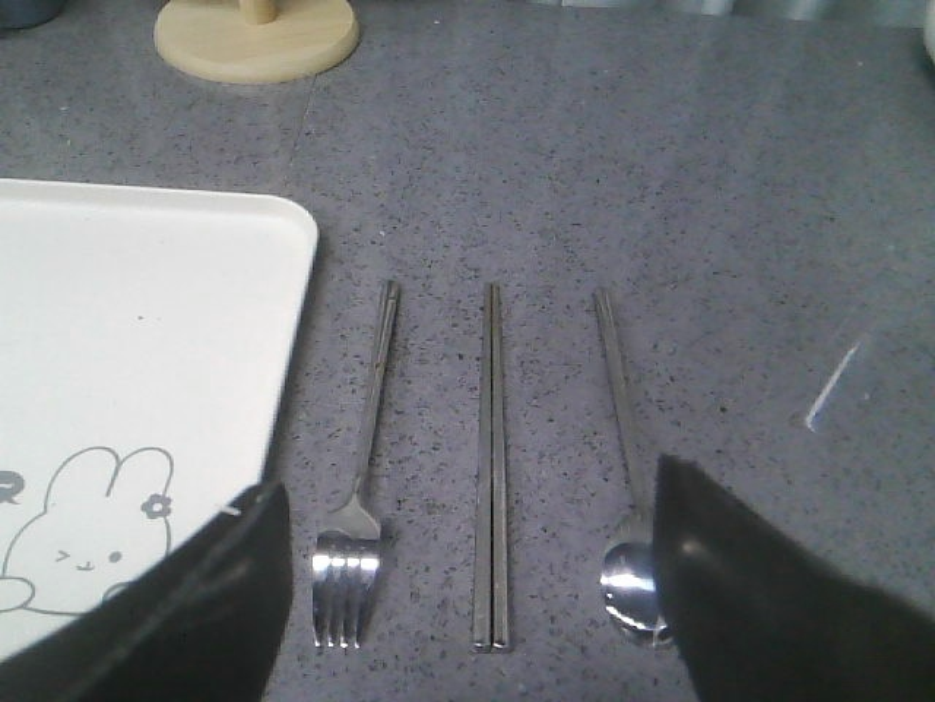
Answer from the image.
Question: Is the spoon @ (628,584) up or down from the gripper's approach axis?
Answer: Down.

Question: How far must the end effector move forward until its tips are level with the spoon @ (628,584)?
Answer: Approximately 132 millimeters.

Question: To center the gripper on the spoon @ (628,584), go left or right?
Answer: Right.

